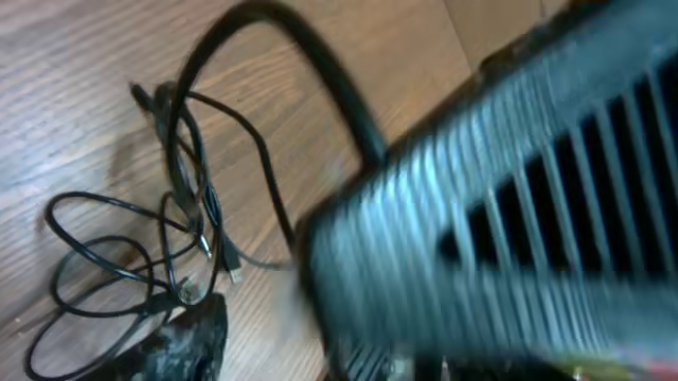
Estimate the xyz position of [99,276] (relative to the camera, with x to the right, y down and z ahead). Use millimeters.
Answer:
(-201, 71, 284)

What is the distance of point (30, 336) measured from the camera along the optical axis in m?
0.252

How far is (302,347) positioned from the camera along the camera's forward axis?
416 mm

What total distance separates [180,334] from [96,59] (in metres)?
0.325

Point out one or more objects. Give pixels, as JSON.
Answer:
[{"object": "blurred ribbed housing", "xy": [509, 213]}]

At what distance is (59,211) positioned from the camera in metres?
0.271

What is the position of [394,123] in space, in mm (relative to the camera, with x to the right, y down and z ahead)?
(93, -118, 596)

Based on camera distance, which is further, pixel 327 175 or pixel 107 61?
pixel 327 175

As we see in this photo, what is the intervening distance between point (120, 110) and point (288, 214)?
0.204m

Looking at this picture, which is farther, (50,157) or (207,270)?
(207,270)

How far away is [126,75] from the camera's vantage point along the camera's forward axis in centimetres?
31.5

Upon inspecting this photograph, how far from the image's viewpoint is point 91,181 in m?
0.288

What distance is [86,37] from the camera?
29.6cm

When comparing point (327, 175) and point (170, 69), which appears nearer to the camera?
point (170, 69)

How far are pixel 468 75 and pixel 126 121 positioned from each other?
0.736m

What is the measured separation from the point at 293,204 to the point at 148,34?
0.235m

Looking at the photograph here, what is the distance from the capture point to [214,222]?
13.95 inches

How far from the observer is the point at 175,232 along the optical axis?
32.9cm
